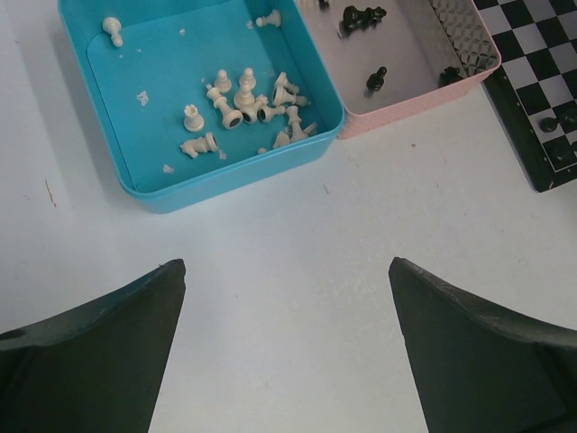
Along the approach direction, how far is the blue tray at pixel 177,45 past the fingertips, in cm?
25.9 cm
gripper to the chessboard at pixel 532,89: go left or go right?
right
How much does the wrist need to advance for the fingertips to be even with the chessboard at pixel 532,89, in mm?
260 mm
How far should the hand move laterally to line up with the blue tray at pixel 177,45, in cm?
left: 10.6 cm
